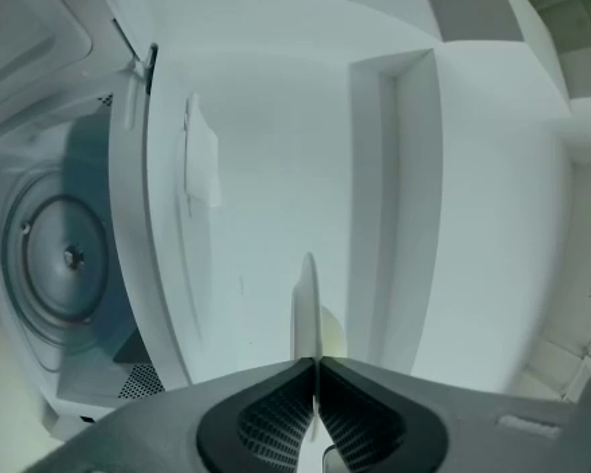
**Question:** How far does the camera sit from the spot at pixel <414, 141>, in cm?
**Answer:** About 45.6 centimeters.

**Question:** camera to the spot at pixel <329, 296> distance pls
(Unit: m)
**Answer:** About 0.544 meters.

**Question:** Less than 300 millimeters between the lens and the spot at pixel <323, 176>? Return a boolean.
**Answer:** False

